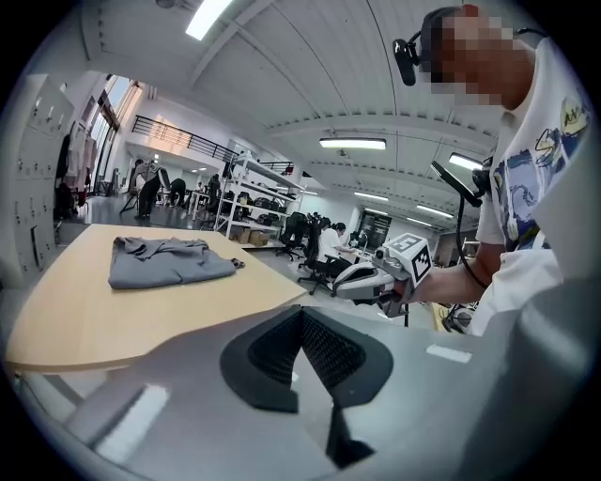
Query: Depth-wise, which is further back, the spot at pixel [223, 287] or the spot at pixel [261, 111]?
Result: the spot at pixel [261, 111]
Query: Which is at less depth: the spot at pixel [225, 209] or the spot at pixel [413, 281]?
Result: the spot at pixel [413, 281]
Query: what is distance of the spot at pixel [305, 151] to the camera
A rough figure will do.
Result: 363 cm
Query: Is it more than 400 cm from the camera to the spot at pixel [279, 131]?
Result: no
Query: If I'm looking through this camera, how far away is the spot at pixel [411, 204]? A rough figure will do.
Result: 410 cm
